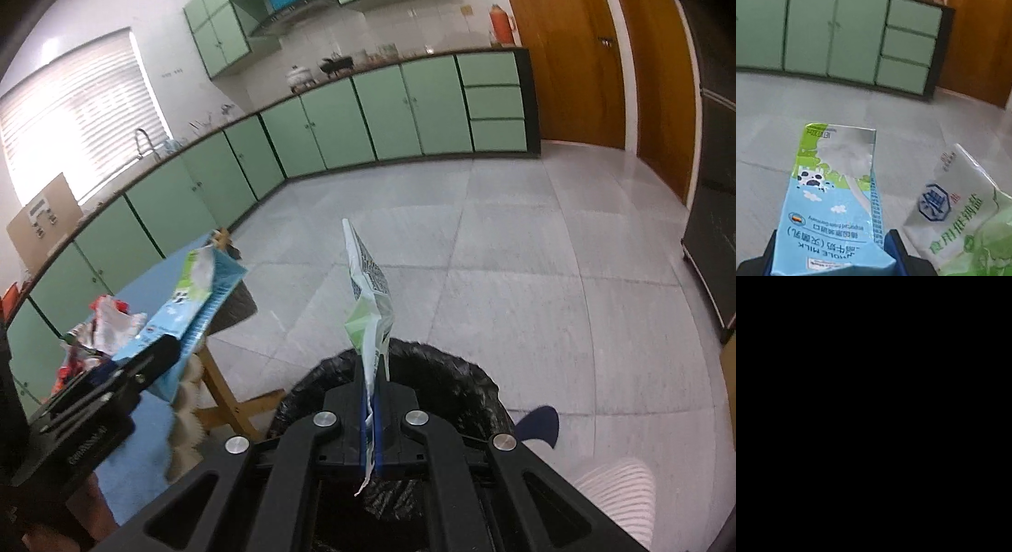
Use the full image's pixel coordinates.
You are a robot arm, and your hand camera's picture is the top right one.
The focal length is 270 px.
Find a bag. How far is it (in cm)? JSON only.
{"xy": [979, 235], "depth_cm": 18.4}
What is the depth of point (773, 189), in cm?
98.6
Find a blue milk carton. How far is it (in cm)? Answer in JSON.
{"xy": [834, 231], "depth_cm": 11.3}
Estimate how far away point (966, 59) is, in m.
2.17
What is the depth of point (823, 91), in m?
1.86
